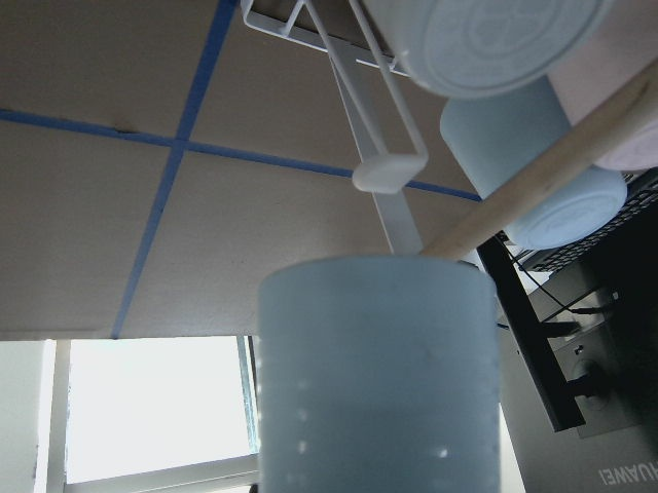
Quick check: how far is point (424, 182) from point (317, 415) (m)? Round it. Roughly 0.39m
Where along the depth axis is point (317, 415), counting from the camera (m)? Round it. Roughly 0.10m
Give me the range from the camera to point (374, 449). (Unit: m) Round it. Roughly 0.10m
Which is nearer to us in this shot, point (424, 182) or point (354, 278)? Point (354, 278)
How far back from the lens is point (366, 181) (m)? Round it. Roughly 0.17m
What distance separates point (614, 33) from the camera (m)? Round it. Roughly 0.17m
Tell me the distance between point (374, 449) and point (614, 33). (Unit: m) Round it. Roughly 0.17m
